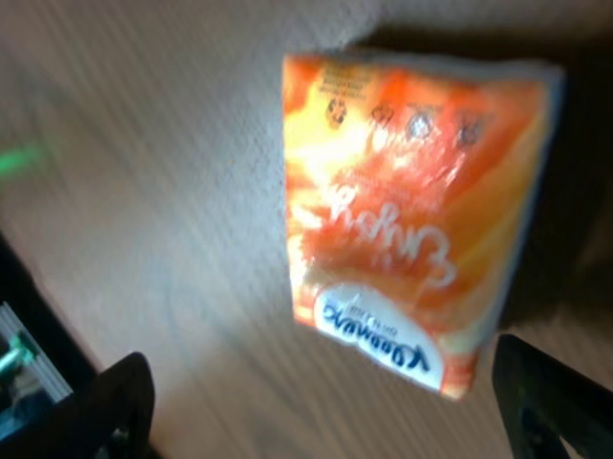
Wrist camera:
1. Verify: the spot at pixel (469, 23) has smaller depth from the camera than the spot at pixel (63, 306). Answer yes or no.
yes
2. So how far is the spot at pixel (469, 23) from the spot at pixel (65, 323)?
approximately 32.7 centimetres
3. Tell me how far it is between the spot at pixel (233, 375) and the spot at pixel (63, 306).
approximately 16.3 centimetres
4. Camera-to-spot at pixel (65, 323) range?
approximately 30.7 centimetres
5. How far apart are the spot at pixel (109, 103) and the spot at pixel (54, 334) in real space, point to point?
approximately 22.4 centimetres
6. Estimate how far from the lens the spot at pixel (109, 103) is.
approximately 16.7 centimetres
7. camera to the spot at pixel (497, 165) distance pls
approximately 7.0 centimetres
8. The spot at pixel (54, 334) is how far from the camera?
approximately 31.2 centimetres
